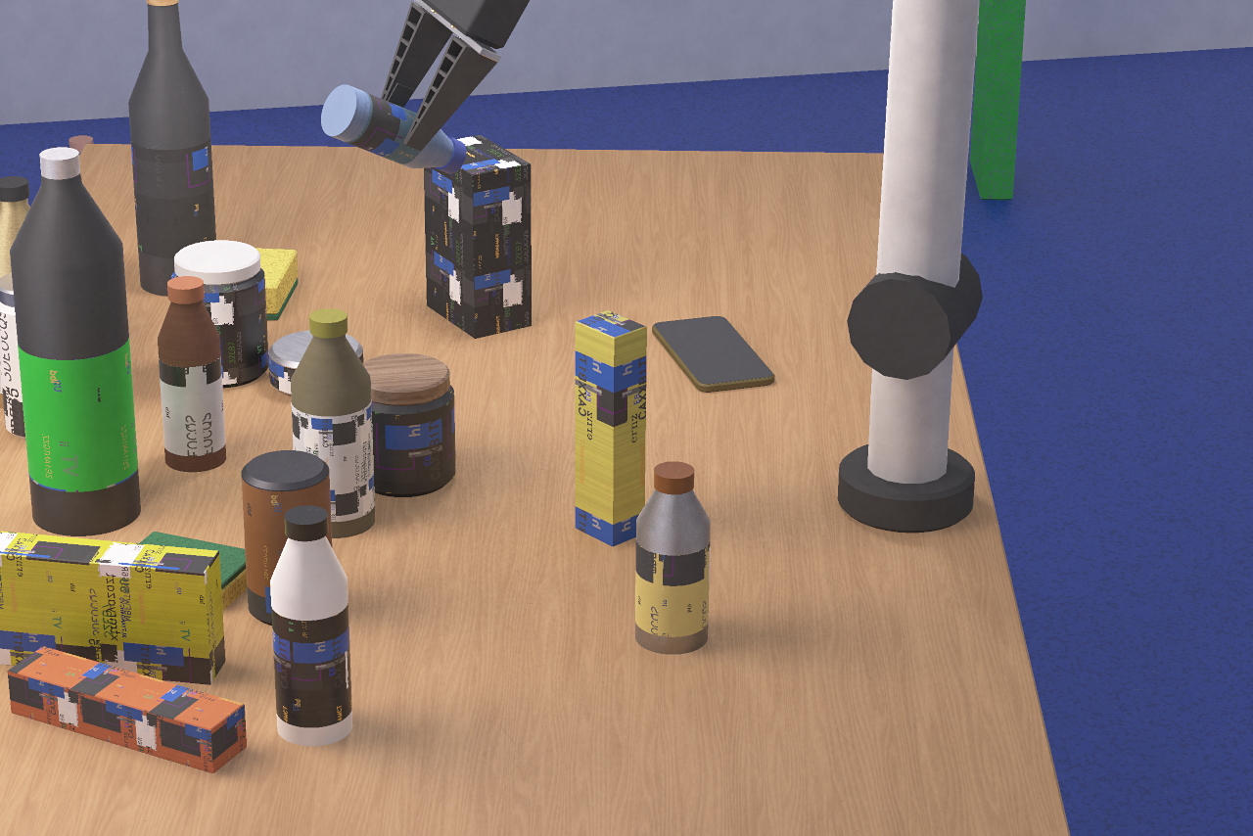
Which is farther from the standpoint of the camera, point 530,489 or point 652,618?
point 530,489

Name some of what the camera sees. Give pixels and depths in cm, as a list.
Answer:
- box (128, 709): 203.4 cm
- bottle (337, 420): 230.6 cm

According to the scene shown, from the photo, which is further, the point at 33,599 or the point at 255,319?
the point at 255,319

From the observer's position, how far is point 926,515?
2357mm

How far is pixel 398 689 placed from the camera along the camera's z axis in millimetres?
2128

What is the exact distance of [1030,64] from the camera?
20.743 ft

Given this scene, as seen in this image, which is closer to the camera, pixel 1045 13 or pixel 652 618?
pixel 652 618

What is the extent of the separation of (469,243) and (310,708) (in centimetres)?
75.0

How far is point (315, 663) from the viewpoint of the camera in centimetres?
202.7

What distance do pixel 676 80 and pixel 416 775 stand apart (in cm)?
428.1

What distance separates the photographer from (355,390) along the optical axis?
2.305 metres

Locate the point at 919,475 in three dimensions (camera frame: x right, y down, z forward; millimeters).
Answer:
(239, 47, 2367)

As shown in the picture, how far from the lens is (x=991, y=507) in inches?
94.88

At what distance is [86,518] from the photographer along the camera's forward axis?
234.3 centimetres

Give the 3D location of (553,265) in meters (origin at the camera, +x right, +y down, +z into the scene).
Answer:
(-0.073, -0.152, 2.898)

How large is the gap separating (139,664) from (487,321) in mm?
689

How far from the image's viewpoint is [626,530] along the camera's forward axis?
2.344m

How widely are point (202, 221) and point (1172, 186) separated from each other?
10.465ft
